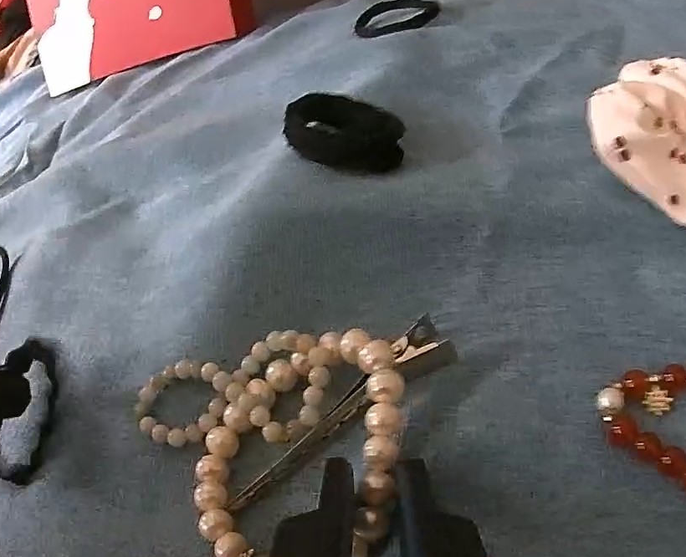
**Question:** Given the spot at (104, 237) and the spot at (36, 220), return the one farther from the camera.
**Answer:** spot at (36, 220)

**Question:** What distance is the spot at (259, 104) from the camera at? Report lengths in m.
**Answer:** 0.263

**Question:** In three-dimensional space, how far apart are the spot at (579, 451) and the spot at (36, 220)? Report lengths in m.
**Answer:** 0.304

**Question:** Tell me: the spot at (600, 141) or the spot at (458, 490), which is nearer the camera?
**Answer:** spot at (458, 490)

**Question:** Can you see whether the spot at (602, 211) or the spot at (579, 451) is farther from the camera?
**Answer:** spot at (602, 211)

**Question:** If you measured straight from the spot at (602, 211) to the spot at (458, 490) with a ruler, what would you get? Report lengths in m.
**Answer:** 0.102

